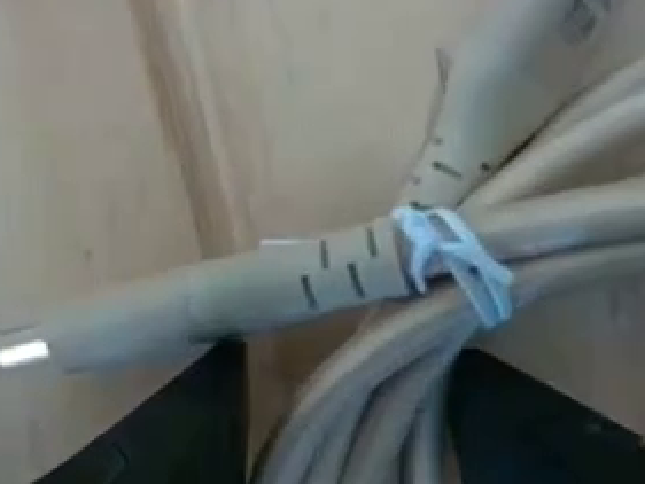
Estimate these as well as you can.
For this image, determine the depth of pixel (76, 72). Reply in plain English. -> From the viewpoint of this photo, pixel (76, 72) is 11.2 cm away.
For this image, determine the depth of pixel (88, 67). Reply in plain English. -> From the viewpoint of this photo, pixel (88, 67) is 11.2 cm away.
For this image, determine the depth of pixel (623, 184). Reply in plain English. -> From the viewpoint of this photo, pixel (623, 184) is 10.0 cm away.
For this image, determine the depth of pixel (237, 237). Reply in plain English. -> From the viewpoint of this photo, pixel (237, 237) is 11.1 cm away.
